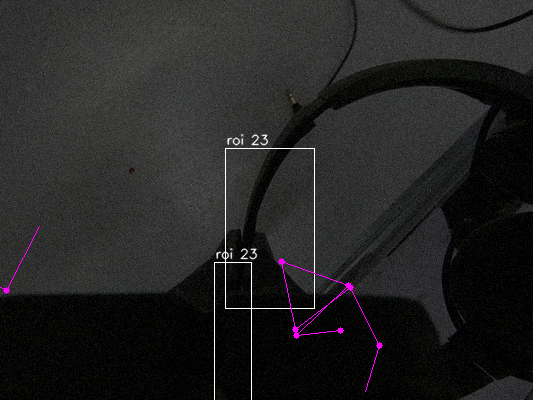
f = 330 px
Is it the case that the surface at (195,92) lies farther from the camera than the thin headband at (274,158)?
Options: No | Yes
Yes
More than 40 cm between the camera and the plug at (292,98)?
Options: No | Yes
No
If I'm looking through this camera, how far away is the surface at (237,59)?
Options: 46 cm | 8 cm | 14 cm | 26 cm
26 cm
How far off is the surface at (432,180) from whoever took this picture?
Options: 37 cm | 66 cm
37 cm
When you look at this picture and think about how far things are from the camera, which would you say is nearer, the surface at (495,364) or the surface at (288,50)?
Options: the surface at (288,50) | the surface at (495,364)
the surface at (495,364)
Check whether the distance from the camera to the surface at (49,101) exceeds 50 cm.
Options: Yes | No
No
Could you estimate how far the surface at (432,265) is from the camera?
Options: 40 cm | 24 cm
40 cm
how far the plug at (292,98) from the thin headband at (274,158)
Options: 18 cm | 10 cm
18 cm
